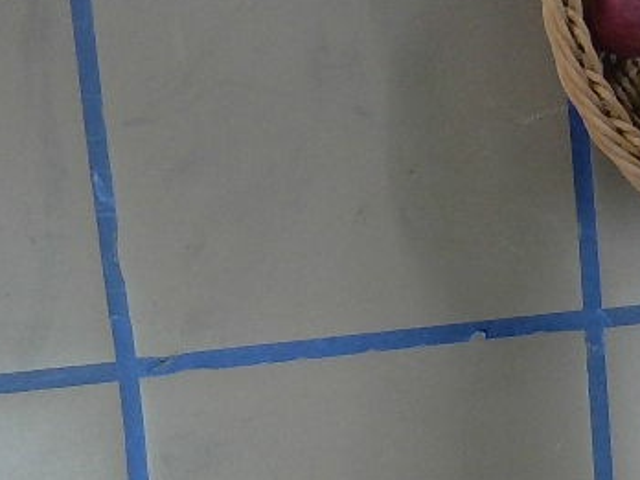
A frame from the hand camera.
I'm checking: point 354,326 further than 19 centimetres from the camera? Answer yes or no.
yes
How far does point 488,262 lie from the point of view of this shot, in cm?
around 43.5 centimetres
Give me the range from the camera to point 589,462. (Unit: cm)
around 44.2 centimetres
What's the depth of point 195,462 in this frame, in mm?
around 418 millimetres
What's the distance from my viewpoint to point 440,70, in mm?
around 431 millimetres
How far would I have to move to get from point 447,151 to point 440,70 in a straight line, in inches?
around 1.6 inches
